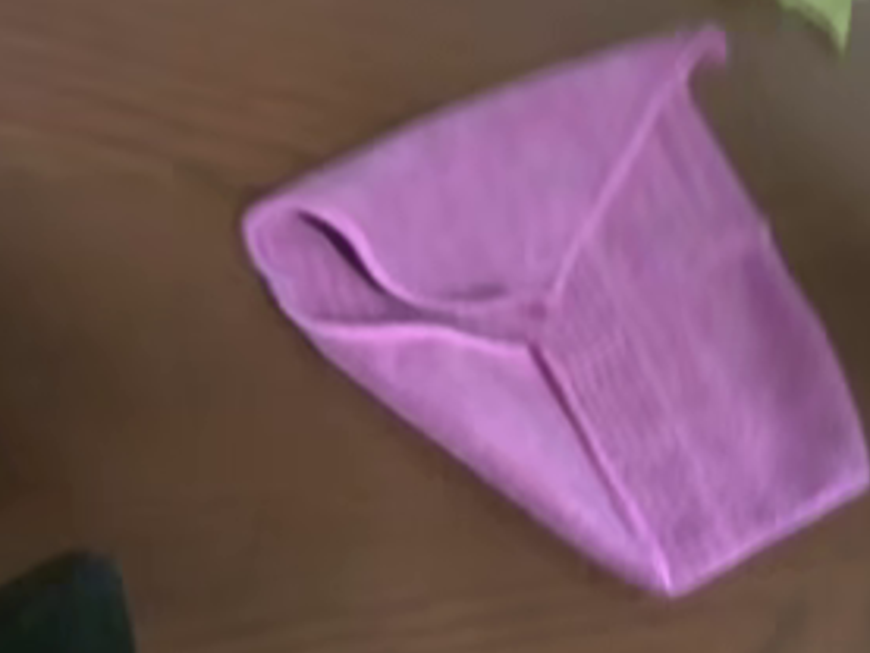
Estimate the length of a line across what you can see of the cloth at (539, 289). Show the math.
Physical span ≈ 21.0 cm
Edge pixels: (470, 102), (648, 585)
Span in pixels = √((648 - 470)² + (585 - 102)²) = 515 px
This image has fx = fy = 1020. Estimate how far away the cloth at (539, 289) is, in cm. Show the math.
Depth = focal length × physical span / span in pixels = 1020 × 21.0 / 515 = 41.6 cm
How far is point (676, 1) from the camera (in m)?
0.643
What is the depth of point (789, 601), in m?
0.420
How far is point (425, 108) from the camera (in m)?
0.428
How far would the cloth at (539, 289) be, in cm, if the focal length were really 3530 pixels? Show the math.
Depth = focal length × physical span / span in pixels = 3530 × 21.0 / 515 = 143.9 cm
